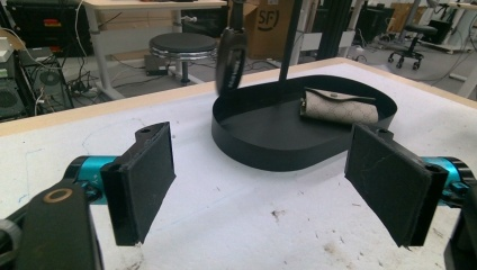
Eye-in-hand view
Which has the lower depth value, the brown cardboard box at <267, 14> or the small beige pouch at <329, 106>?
small beige pouch
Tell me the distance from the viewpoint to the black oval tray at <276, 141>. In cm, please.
31
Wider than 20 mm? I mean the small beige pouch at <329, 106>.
yes
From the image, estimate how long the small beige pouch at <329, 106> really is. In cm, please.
11
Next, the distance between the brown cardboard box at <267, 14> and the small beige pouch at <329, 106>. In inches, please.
97
